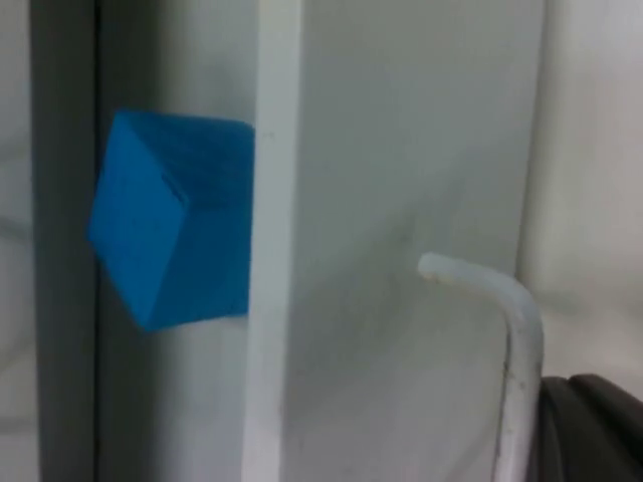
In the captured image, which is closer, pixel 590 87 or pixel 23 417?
pixel 590 87

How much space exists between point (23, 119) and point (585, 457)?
6.85 inches

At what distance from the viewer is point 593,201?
165 millimetres

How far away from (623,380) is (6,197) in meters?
0.180

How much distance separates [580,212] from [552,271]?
0.061ft

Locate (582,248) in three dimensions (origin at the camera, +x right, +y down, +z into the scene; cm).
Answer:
(7.0, -0.1, 16.9)

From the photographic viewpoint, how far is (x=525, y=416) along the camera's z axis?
0.102 m

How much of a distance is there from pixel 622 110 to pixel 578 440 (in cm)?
9.9

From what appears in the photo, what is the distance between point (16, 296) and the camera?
0.617 feet

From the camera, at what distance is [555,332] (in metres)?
0.175

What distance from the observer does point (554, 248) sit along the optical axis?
0.573 feet

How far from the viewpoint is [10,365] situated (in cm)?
19.0

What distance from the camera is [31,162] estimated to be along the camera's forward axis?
0.188 m

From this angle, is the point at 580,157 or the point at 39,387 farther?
the point at 39,387

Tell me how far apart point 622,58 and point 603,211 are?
0.127ft

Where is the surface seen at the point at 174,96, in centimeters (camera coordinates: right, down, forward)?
(-5.5, -5.7, 22.7)

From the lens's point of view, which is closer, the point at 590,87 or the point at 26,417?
the point at 590,87

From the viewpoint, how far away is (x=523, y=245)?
0.181 metres

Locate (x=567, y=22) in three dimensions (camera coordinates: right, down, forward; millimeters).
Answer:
(65, -62, 167)

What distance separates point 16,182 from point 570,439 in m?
0.165

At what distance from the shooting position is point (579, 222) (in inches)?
6.63
